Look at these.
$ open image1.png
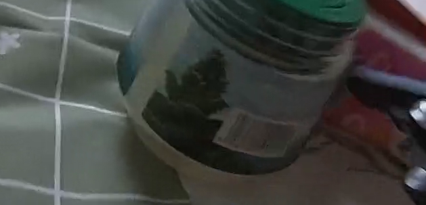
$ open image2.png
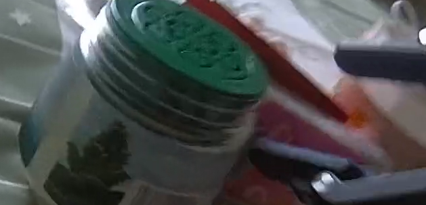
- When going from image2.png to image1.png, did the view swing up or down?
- Down
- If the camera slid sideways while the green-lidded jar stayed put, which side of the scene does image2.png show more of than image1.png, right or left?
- Right
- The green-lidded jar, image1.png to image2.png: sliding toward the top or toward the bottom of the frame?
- Toward the bottom
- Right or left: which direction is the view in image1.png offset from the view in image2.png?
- Left
